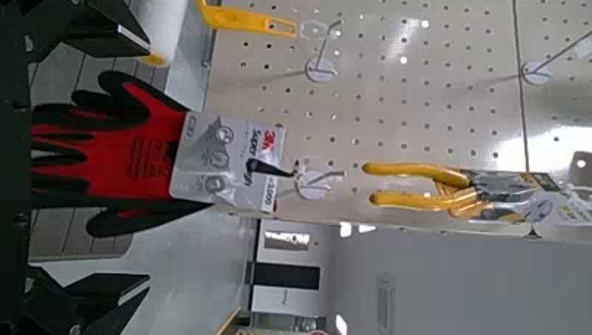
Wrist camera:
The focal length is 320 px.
Query: What's the camera depth reading for the spot at pixel (174, 157), in inches?
Result: 10.5
Query: Is it the spot at pixel (406, 65) or the gloves at pixel (100, 155) that's closer to the camera?
Result: gloves at pixel (100, 155)
Query: Of the two, the spot at pixel (273, 140) and the spot at pixel (457, 141), which is closest to the camera?
Result: spot at pixel (273, 140)
Query: what is distance of the spot at pixel (354, 52) to the camera
I need it in inches.
Result: 15.9
Query: Please identify which of the spot at pixel (106, 224) and the spot at pixel (536, 113) is nearest the camera.
Result: spot at pixel (106, 224)
